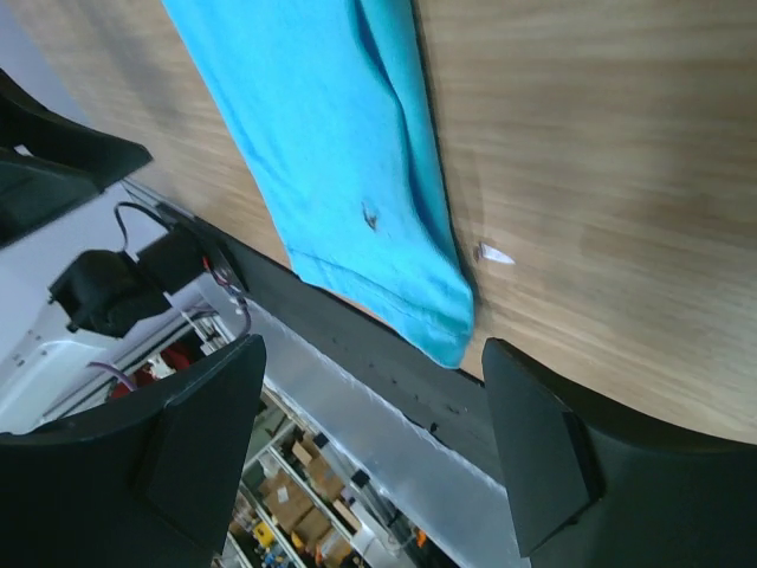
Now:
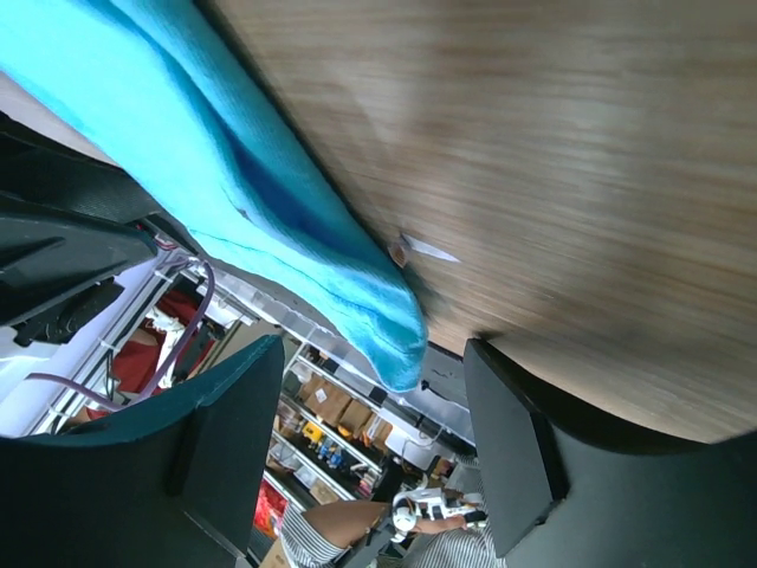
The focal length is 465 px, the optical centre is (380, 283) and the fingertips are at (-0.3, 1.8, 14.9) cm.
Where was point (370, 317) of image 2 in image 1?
[431, 316]
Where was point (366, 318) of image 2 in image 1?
[427, 318]
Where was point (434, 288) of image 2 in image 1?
[486, 294]
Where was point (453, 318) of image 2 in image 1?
[490, 327]
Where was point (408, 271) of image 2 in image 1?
[472, 281]
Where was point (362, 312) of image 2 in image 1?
[425, 313]
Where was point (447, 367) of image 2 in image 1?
[463, 400]
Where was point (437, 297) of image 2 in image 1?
[484, 305]
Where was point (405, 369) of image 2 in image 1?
[453, 349]
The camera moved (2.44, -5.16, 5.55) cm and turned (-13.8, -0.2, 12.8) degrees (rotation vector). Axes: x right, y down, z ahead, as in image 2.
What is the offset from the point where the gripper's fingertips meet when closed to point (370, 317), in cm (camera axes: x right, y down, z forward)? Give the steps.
In image 1: (431, 316)
Lens distortion: small
Without the rotation = (431, 316) rotated by (13.8, 0.2, -12.8) degrees = (427, 191)
Shift in y = 191 − 317 = -126 px
Pixels from centre = 191 − 283 = -92 px
Depth = (focal length × move down − pixels from centre × move ahead) ÷ shift = (465 × (-5.16) − (-92) × 5.55) ÷ (-126) = (-2399.4 − (-510.6)) ÷ (-126) = -1888.8 ÷ (-126) = 15.0 cm
Right of the camera = (x − centre x) × depth ÷ focal length = (370 − 380) × 15.0 ÷ 465 = -0.3 cm
Down from the camera = (y − centre y) × depth ÷ focal length = (317 − 283) × 15.0 ÷ 465 = 1.1 cm
Offset = (right, down, depth) − fingertips = (-0.3, 1.1, 15.0) − (-0.3, 1.8, 14.9) = (0.0, -0.7, 0.1) cm
If I closed now, would that point be between the fingertips? maybe
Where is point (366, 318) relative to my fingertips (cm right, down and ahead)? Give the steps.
In image 1: (427, 318)
Lens distortion: small
Without the rotation = (427, 318) rotated by (13.8, 0.2, -12.8) degrees = (423, 194)
Shift in y = 194 − 318 = -124 px
Pixels from centre = 194 − 283 = -89 px
Depth = (focal length × move down − pixels from centre × move ahead) ÷ shift = (465 × (-5.16) − (-89) × 5.55) ÷ (-124) = (-2399.4 − (-493.95)) ÷ (-124) = -1905.45 ÷ (-124) = 15.4 cm
Right of the camera = (x − centre x) × depth ÷ focal length = (366 − 380) × 15.4 ÷ 465 = -0.5 cm
Down from the camera = (y − centre y) × depth ÷ focal length = (318 − 283) × 15.4 ÷ 465 = 1.2 cm
Offset = (right, down, depth) − fingertips = (-0.5, 1.2, 15.4) − (-0.3, 1.8, 14.9) = (-0.2, -0.6, 0.5) cm
If I closed now, would that point be between the fingertips? maybe
